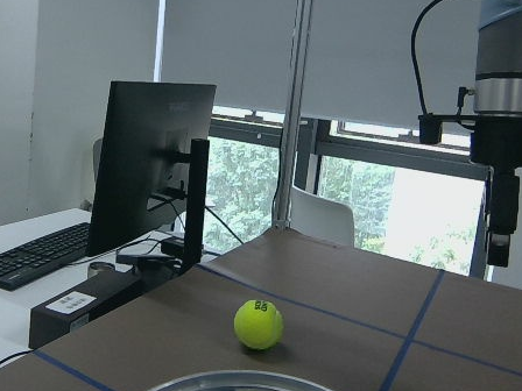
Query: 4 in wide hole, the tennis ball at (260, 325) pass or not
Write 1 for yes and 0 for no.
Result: 1
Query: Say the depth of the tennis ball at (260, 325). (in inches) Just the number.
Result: 29.1
